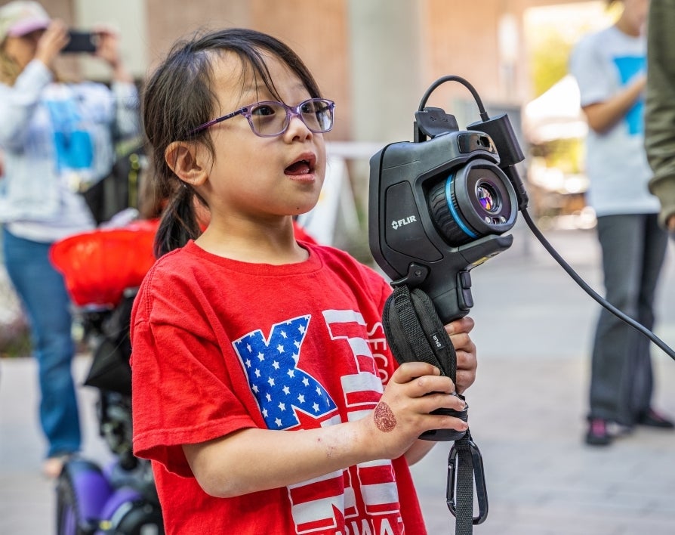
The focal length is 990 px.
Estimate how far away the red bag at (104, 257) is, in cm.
283.6
